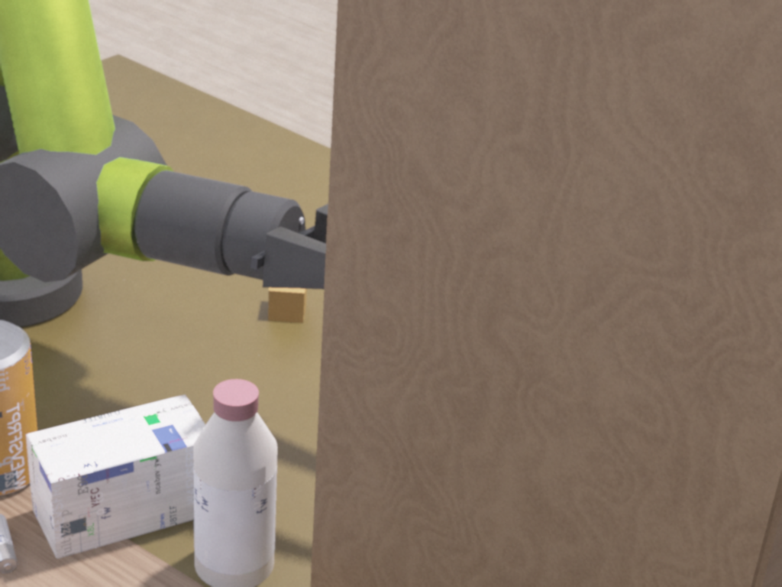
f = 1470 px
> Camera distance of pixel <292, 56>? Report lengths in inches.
approx. 154.8 inches
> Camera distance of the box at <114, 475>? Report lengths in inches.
approx. 40.8 inches
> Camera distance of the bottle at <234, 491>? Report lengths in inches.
approx. 39.0 inches
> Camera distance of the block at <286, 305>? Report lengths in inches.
approx. 52.1 inches
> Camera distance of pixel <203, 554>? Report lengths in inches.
approx. 40.6 inches
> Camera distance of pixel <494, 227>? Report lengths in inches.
approx. 28.7 inches
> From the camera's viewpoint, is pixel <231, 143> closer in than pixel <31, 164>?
no
